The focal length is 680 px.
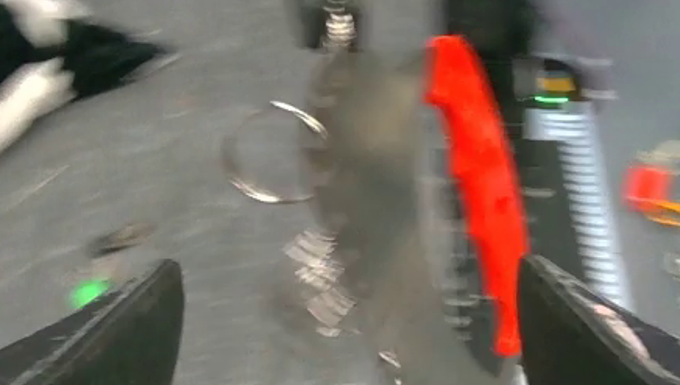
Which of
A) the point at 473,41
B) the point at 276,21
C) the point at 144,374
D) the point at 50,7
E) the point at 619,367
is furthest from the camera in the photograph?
the point at 276,21

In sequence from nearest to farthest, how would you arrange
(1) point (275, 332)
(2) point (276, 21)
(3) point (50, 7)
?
(1) point (275, 332) → (3) point (50, 7) → (2) point (276, 21)

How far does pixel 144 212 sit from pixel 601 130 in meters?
0.422

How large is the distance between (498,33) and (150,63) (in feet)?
1.249

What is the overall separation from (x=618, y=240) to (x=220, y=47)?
17.77 inches

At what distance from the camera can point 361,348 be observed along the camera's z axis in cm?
50.9

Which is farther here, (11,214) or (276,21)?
(276,21)

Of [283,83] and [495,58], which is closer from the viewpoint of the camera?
[495,58]

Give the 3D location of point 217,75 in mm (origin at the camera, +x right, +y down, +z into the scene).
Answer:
(-128, -122, 708)

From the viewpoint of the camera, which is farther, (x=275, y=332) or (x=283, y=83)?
(x=283, y=83)

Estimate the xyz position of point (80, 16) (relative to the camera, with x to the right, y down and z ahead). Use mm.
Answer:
(-272, -184, 708)

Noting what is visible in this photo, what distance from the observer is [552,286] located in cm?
12.3

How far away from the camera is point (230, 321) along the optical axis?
53.2 cm

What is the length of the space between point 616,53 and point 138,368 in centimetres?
65.7

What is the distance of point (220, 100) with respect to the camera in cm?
68.6

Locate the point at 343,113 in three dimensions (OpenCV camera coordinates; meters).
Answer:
(0.001, -0.017, 0.147)

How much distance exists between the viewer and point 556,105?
63.6 centimetres

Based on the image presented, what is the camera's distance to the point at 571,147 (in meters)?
0.604

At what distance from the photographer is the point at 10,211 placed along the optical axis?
623 mm

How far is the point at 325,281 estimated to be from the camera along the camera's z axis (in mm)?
547

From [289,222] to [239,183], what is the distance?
0.067 meters

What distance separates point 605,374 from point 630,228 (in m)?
0.493

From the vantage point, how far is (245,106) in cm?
67.6
